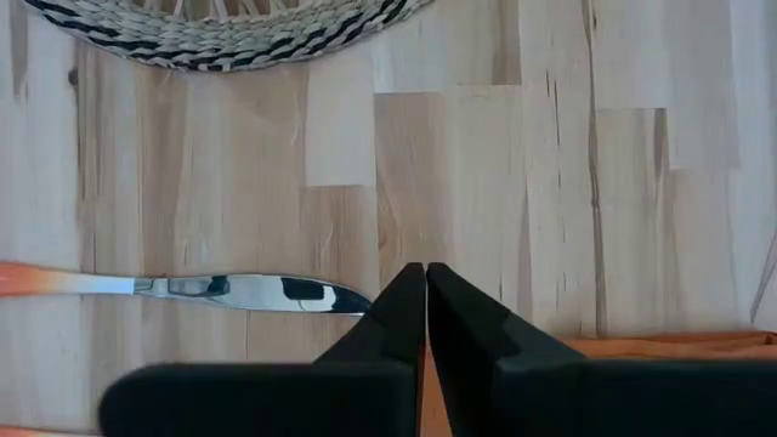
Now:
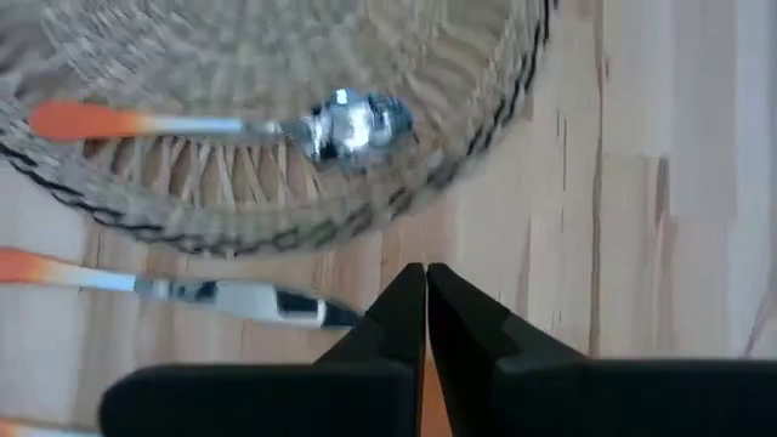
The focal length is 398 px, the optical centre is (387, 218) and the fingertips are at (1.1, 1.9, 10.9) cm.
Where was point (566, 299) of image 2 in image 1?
[569, 263]
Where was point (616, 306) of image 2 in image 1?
[620, 268]
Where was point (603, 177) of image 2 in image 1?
[599, 136]
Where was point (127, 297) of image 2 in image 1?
[128, 298]
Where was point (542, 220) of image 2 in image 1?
[537, 184]
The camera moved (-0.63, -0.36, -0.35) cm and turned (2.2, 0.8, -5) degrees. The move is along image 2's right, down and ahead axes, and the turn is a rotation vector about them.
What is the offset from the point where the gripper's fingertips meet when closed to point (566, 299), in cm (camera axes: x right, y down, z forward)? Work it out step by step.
In image 1: (569, 263)
Lens distortion: small
Without the rotation = (569, 263) rotated by (-2.2, -0.8, 5) degrees = (558, 294)
Disparity in x = 558 - 566 = -8 px, too small to triangulate
Depth by eye ≈ 23.5 cm
Right of the camera = (x - centre x) × depth / focal length = (566 - 387) × 23.5 / 398 = 10.6 cm
Down from the camera = (y - centre y) × depth / focal length = (299 - 218) × 23.5 / 398 = 4.8 cm
From the fingertips = (right, down, depth) - fingertips = (10.6, 4.8, 23.5) - (1.1, 1.9, 10.9) = (9.5, 2.9, 12.6) cm
Between the fingers? no
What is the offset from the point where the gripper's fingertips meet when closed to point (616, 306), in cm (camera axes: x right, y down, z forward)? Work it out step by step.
In image 1: (620, 268)
Lens distortion: small
Without the rotation = (620, 268) rotated by (-2.2, -0.8, 5) degrees = (608, 303)
Disparity in x = 608 - 616 = -8 px, too small to triangulate
Depth by eye ≈ 23.7 cm
Right of the camera ≈ 13.8 cm
Down from the camera ≈ 5.3 cm
From the fingertips = (right, down, depth) - fingertips = (13.8, 5.3, 23.7) - (1.1, 1.9, 10.9) = (12.7, 3.4, 12.8) cm
Between the fingers? no
